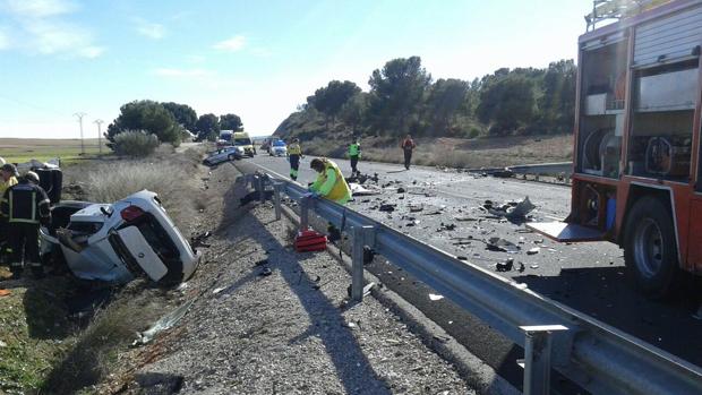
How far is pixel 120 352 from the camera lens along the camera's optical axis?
20.5ft

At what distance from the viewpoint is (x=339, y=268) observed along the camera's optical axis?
7.05m

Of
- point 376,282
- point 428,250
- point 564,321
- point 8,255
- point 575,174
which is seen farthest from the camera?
point 8,255

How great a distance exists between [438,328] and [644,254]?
2.82 m

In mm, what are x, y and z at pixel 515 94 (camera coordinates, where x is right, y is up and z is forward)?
(17083, 10684, 59125)

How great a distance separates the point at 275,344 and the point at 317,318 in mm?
582

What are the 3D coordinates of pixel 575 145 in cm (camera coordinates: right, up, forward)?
(305, 71, 773)

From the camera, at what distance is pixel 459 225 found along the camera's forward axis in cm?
1070

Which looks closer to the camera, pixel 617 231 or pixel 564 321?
pixel 564 321

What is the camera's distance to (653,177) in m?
6.04

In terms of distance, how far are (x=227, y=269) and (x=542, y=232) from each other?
446 centimetres

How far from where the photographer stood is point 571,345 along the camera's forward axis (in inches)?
102

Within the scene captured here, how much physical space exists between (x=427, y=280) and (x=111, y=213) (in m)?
5.23

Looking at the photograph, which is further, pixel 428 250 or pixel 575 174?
pixel 575 174

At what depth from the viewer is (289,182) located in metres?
10.4

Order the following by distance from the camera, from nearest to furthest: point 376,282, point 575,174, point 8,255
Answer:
point 376,282
point 575,174
point 8,255

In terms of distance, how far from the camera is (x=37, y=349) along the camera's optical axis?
6531mm

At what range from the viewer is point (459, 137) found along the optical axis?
64500 mm

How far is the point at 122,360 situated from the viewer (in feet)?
19.7

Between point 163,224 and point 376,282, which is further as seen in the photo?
point 163,224

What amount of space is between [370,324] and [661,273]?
10.0 ft

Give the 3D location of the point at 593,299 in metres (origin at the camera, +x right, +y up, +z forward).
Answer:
(2.48, -1.04, 5.83)

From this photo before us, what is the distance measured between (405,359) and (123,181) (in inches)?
581
